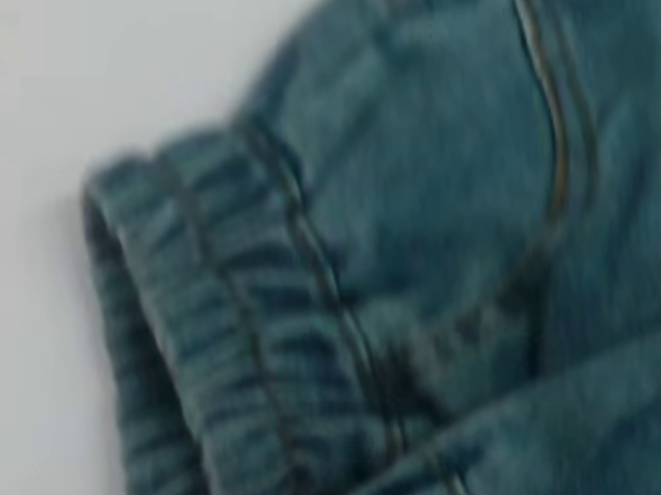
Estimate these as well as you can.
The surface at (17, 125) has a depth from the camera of 31 cm.
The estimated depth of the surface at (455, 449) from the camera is 25 cm.
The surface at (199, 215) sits 28 cm from the camera.
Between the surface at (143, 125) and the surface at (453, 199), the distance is 8 cm.
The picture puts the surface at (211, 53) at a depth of 32 cm.
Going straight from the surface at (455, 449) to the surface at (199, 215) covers 8 cm.
